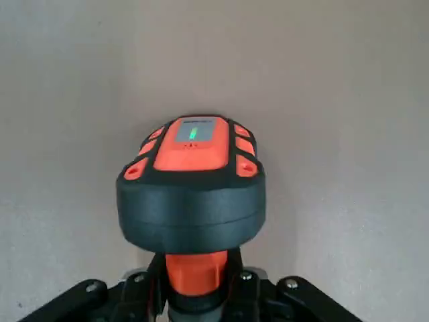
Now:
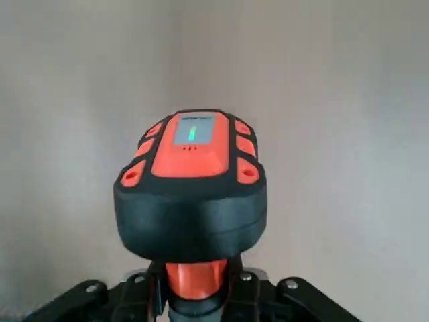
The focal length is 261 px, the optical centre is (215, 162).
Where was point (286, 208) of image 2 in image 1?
out of view
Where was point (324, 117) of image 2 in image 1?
[292, 266]
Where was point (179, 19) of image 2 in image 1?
[18, 75]
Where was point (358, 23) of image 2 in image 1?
[341, 102]
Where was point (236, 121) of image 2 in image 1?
moved
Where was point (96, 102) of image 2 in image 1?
out of view
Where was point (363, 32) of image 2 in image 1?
[352, 117]
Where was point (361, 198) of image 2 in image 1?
out of view
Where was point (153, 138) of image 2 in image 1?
moved
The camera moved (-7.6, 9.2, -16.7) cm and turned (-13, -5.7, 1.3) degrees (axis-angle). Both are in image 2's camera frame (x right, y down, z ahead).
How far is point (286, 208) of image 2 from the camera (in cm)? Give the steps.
Match in image 1: out of view, so can't triangulate
Estimated depth ≈ 39.5 cm
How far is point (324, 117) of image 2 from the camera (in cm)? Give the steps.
Match in image 1: (292, 266)
Lens distortion: small
With the camera's turn undone = (292, 266) rotated by (13, 5.7, -1.3) degrees = (317, 202)
Parallax in y = 202 − 117 = 85 px
Pixels from centre = 202 − 162 = 40 px
Depth = (focal length × move down − pixels from centre × move ahead) / parallax = (261 × 9.2 − 40 × (-16.7)) / 85 = (2401.2 − (-668)) / 85 = 3069.2 / 85 = 36.1 cm
